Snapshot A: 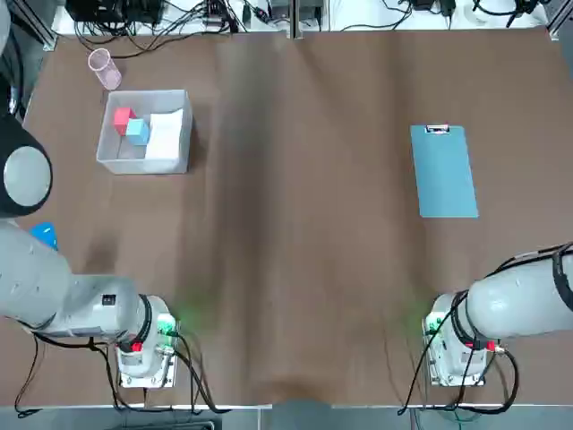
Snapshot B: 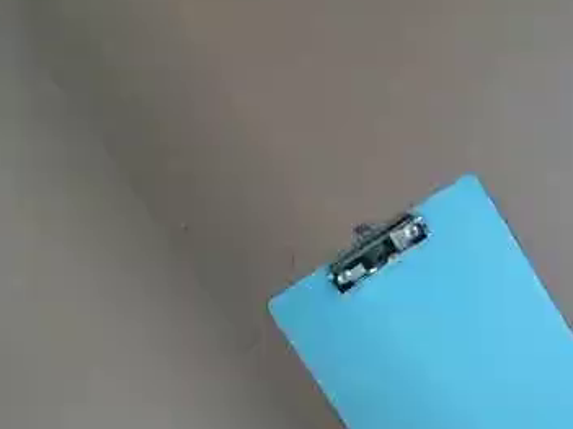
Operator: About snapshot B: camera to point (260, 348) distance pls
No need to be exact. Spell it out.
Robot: Fifty-eight centimetres
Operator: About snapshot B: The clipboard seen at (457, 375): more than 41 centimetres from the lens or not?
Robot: Yes
